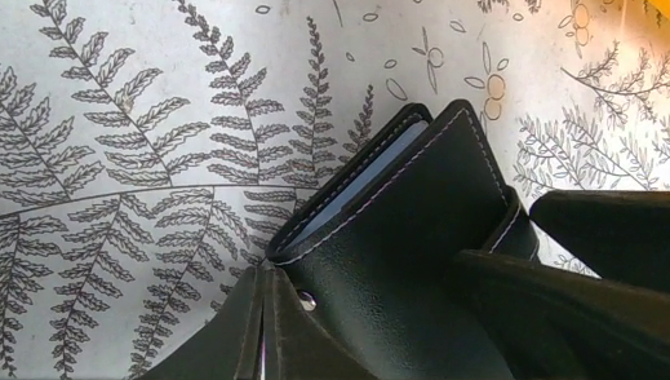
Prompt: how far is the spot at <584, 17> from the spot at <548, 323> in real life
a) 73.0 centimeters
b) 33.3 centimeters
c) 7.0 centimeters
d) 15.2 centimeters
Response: d) 15.2 centimeters

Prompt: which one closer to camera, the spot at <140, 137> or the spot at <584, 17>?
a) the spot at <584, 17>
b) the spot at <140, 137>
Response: b) the spot at <140, 137>

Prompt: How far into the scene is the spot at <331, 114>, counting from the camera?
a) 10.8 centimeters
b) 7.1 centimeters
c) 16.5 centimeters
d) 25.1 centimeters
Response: c) 16.5 centimeters

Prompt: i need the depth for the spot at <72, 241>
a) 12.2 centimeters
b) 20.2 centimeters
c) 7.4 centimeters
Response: a) 12.2 centimeters

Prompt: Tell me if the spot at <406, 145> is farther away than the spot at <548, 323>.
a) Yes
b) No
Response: a) Yes

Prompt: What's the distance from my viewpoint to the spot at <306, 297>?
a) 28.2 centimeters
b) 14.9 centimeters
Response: b) 14.9 centimeters

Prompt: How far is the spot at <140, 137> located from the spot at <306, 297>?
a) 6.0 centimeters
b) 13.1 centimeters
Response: a) 6.0 centimeters

